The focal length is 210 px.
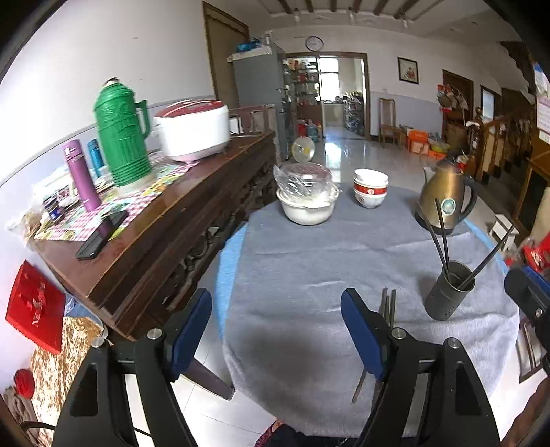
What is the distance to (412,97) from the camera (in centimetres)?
301.7

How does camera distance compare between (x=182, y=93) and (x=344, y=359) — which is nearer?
(x=344, y=359)

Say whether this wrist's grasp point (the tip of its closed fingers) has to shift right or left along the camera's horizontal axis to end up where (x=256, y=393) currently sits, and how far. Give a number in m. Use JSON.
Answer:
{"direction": "left", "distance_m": 0.027}

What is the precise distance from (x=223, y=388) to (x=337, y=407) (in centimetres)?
58.1

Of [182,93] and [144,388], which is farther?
[182,93]

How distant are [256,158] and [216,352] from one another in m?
0.894

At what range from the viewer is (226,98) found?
7.435 feet

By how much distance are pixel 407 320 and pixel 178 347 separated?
411 millimetres

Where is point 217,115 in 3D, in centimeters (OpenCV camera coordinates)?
(-16.9, -35.4, 53.2)

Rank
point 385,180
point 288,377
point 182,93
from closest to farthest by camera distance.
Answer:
point 288,377
point 385,180
point 182,93

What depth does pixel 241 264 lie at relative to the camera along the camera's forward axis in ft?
1.656

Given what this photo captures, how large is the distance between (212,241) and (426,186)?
64.8 centimetres

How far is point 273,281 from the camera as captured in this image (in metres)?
0.459

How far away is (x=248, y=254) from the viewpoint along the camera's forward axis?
534mm

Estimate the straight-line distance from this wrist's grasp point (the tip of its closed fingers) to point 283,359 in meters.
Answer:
0.247

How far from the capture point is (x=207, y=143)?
55.9cm

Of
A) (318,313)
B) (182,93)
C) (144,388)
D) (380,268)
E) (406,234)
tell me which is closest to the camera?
(144,388)

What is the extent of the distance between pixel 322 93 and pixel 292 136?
1751 mm

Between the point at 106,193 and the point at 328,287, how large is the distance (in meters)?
0.746

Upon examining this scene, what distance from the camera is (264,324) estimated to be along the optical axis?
1.216 ft

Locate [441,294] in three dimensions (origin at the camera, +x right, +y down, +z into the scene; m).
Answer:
(0.307, 0.107, 0.286)

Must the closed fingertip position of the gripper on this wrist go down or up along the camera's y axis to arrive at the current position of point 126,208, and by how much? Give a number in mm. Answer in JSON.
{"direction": "up", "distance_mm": 99}

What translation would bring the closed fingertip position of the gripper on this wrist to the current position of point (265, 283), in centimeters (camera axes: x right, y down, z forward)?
(-2.0, 7.0, 32.2)

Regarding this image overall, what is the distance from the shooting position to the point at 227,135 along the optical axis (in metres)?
0.611

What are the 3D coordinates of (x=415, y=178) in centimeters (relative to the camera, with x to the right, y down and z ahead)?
(189.9, -77.9, 232.2)

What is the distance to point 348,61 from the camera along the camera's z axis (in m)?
3.143

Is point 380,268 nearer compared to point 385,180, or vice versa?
point 380,268
